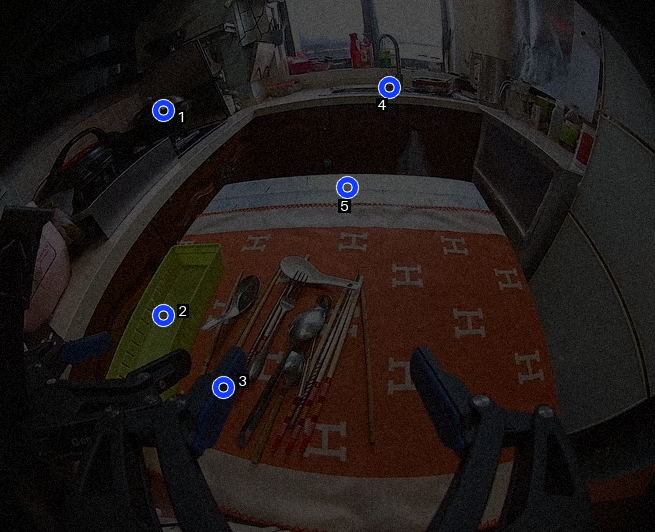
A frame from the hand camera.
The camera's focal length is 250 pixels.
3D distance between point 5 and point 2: 45 cm.
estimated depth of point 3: 9 cm.
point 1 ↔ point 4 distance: 115 cm.
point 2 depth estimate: 35 cm.
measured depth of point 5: 52 cm.
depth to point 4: 106 cm.
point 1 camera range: 56 cm.
